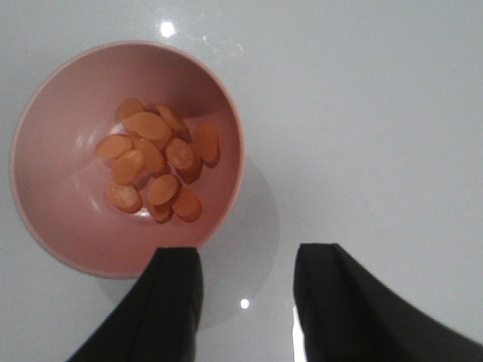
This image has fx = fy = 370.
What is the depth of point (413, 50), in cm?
27.5
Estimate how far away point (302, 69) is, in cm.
27.8
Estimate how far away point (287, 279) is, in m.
0.254
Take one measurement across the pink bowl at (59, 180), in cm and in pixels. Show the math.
Real size ≈ 14.0 cm
Opposite edges: (17, 206), (235, 107)
Size in the image = √((235 - 17)² + (206 - 107)²) = 239 px
